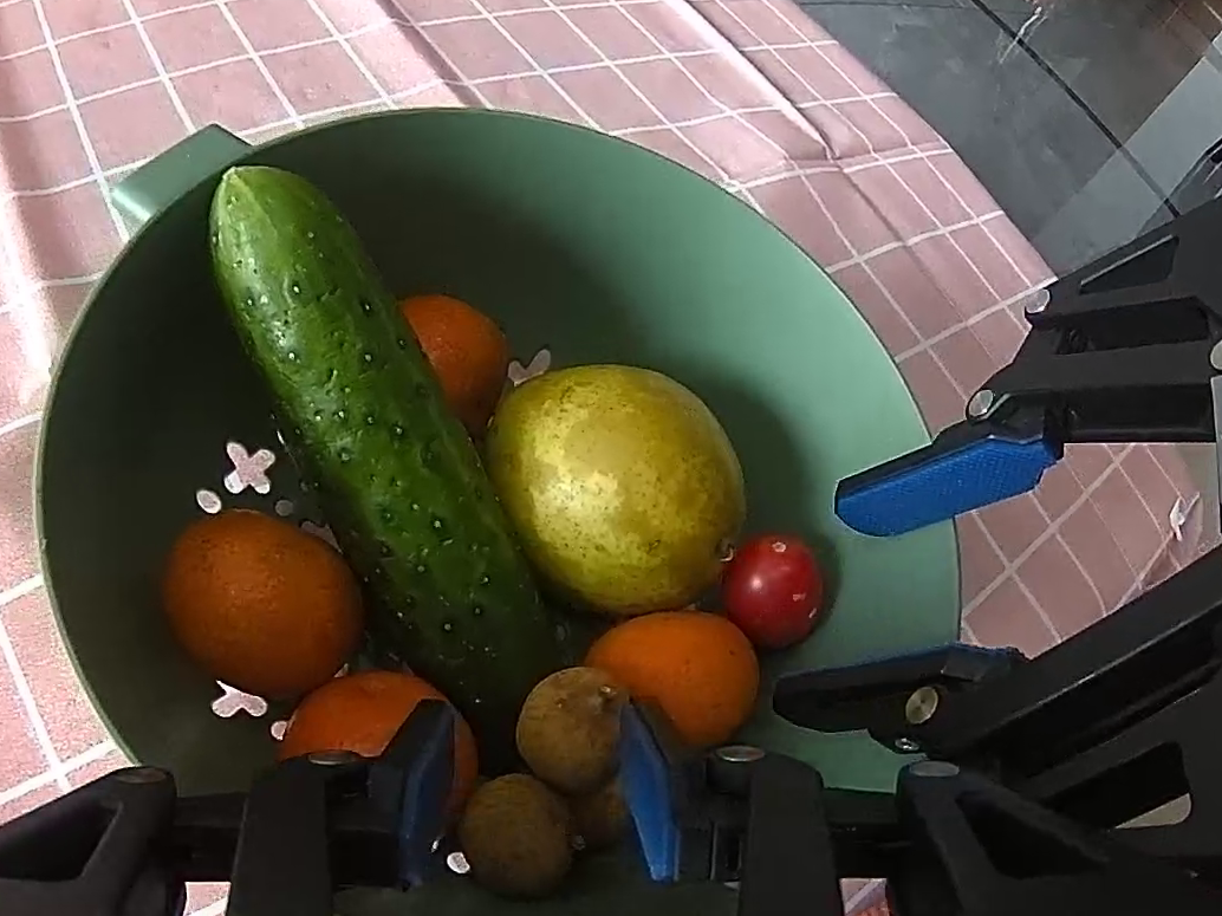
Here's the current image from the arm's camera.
Would a gripper nudging the cucumber straight to the image's closest side edge push it right or left? left
To correct an aim that landed on the cucumber when the yellow-green pear was the target, which way in the image should it move, right or left? right
In a coordinate system for this image where y increases upward, would the red tomato seen at (774,588) get a lower y value than the cucumber? yes
